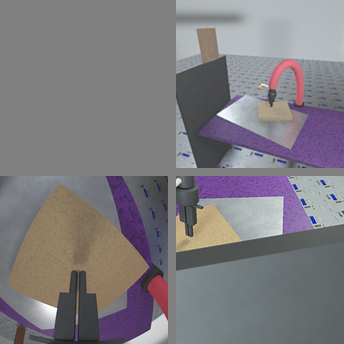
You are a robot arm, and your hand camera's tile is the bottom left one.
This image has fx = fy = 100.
distance camera the box @ (75, 247)
Answer: 152 millimeters
Check: the spot at (15, 217) nearer than 270 millimeters to camera? Reply YES or NO.
Answer: YES
Given the spot at (42, 210) and the spot at (134, 216), return the one closer to the camera.
Answer: the spot at (42, 210)
